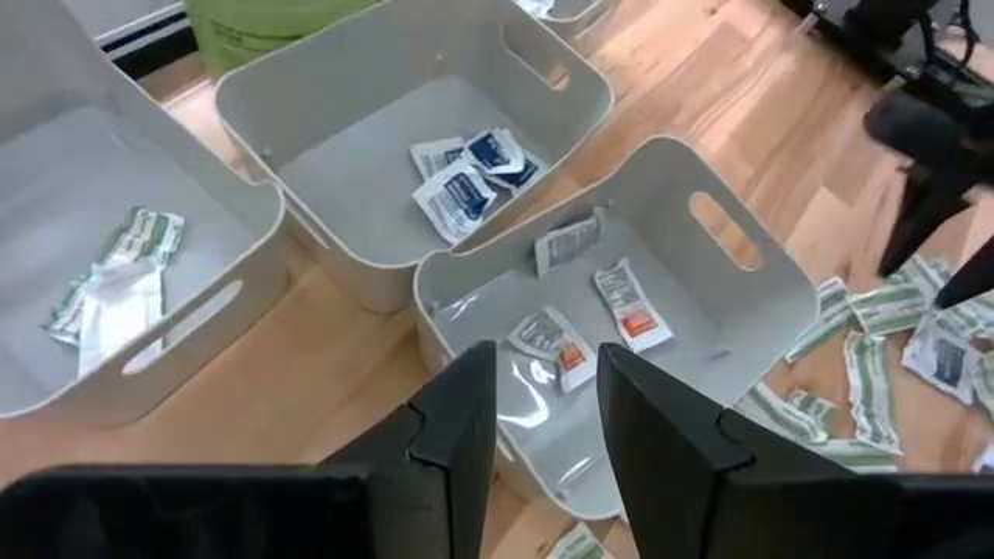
To keep a tool well away from the narrow pale strip packet seen at (864,347), on which side of the small white packet seen at (643,328) should it wait, left or right in the image? left
A lid slides in horizontally and hides the narrow pale strip packet seen at (864,347) only after hiding the small white packet seen at (643,328). From which side of the image does it enter: left or right? left
